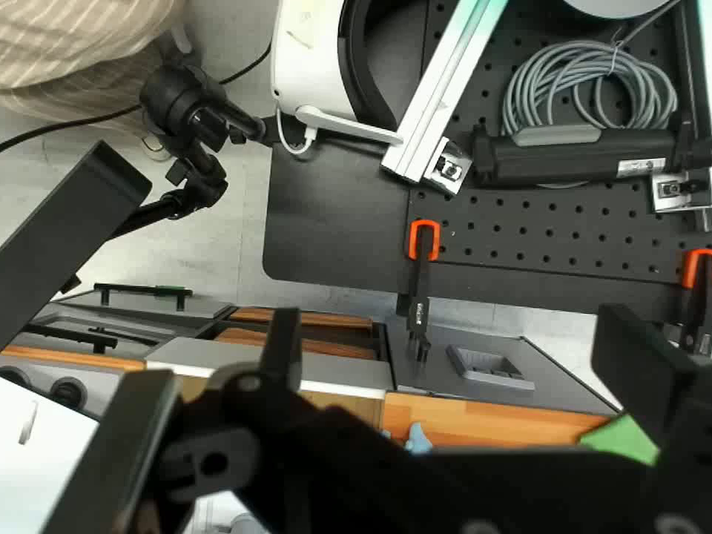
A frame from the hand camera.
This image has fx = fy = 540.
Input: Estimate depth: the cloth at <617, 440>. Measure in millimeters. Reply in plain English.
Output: The camera sees the cloth at <617, 440> at a depth of 695 millimeters.
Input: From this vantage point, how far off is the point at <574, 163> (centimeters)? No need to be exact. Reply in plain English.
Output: The point at <574, 163> appears at a camera distance of 54 centimeters.
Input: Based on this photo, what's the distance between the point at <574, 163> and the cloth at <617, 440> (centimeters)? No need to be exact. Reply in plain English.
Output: The cloth at <617, 440> lies at a distance from the point at <574, 163> of about 38 centimeters.
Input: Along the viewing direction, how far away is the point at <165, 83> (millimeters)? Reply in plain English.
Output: The point at <165, 83> appears at a camera distance of 445 millimeters.
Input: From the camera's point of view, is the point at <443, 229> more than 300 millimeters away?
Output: Yep.
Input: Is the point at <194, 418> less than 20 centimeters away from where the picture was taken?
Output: Yep.
